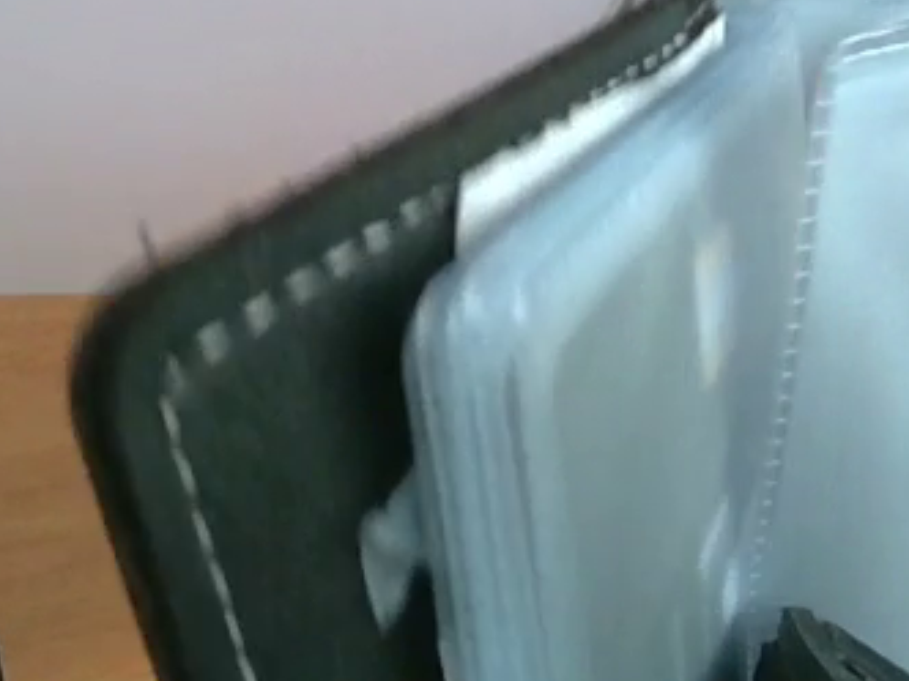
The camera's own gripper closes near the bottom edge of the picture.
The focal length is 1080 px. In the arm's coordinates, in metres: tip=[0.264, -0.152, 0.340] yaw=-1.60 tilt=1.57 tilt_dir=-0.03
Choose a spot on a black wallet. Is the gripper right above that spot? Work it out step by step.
Black wallet: at (242, 408)
Spot straight below the gripper: (376, 677)
Gap right in the picture ~ -0.024 m
Gap up in the picture ~ -0.025 m (as if seen from straight overhead; perspective puts the point's pixel above the landing spot)
Picture right, in the arm's axes = (cos(yaw), sin(yaw)) = (cos(-1.60), sin(-1.60)) = (-0.029, -1.000)
Picture up, in the arm's axes = (-sin(yaw), cos(yaw)) = (1.000, -0.029)
Move = gap right * picture right + gap up * picture up = -0.024 * (-0.029, -1.000) + (-0.025) * (1.000, -0.029) = (-0.024, 0.025) m
Target = tip + move = (0.264, -0.152) + (-0.024, 0.025) = (0.240, -0.127) m
Distance to move = sqrt((-0.024)**2 + 0.025**2) = 0.035 m
Lined up (within 0.02 m)? 0.035 >= 0.02, so no
